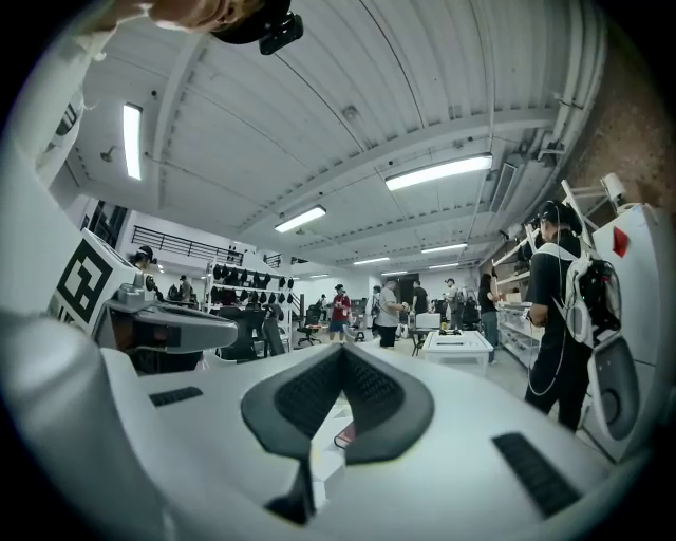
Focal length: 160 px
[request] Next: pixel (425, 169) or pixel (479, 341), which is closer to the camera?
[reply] Pixel (479, 341).
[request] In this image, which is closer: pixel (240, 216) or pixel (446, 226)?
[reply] Pixel (240, 216).
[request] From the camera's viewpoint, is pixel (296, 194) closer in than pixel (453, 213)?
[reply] Yes.
